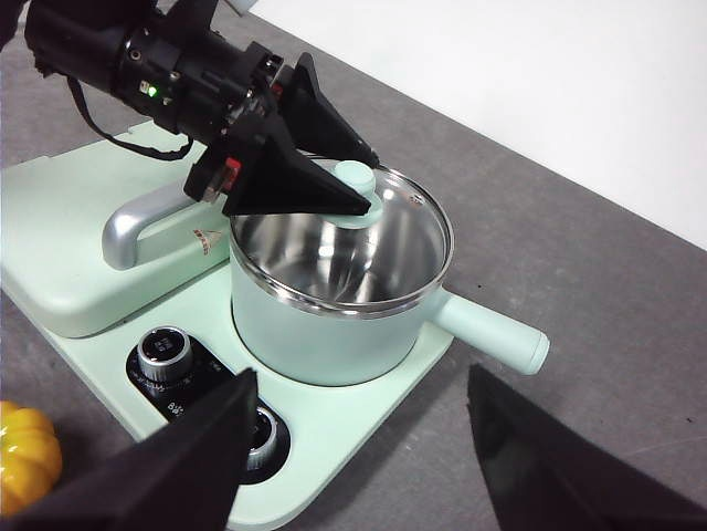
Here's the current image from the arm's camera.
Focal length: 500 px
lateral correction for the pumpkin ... left
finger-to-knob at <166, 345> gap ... 0.251 m
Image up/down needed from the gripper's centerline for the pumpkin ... down
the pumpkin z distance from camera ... 0.296 m
